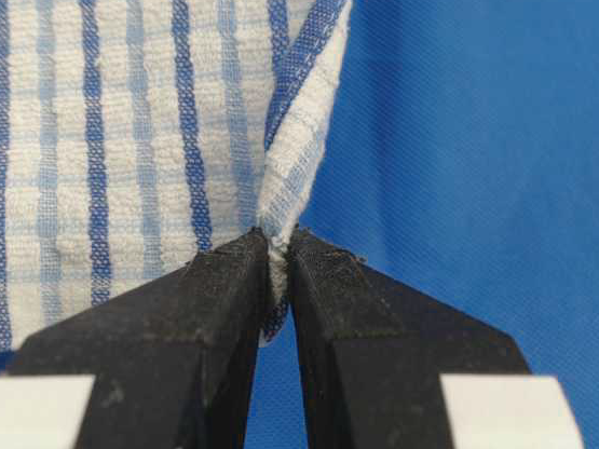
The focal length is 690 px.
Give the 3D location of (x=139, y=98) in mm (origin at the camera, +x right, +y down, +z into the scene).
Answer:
(-45, -35, 190)

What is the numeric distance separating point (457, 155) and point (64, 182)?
0.366 ft

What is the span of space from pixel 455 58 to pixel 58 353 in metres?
0.154

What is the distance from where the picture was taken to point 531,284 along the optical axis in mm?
205

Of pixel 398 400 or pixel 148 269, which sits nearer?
pixel 398 400

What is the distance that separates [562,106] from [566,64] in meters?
0.012

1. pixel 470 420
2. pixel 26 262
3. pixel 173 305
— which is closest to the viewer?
pixel 470 420

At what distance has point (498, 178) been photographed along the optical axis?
0.205 m

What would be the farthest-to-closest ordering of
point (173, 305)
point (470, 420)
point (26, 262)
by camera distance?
point (26, 262)
point (173, 305)
point (470, 420)

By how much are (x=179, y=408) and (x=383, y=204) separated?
13.8cm

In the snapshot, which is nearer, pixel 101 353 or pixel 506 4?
pixel 101 353

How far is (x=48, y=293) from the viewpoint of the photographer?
0.590 ft

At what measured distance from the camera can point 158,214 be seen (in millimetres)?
184

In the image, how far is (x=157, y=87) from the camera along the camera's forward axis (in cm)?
19.0

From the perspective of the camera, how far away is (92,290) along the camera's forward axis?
0.597 ft

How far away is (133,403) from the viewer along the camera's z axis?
7.3cm

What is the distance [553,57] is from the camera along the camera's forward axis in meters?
0.206

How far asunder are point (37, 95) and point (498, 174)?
0.134 meters

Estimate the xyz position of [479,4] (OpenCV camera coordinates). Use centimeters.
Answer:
(5.3, -6.4, 20.3)

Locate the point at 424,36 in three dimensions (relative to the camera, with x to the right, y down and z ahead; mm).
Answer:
(36, -55, 202)

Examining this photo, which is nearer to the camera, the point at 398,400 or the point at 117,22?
the point at 398,400

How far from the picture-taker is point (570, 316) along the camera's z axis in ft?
0.672

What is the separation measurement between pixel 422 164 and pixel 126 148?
0.085 metres
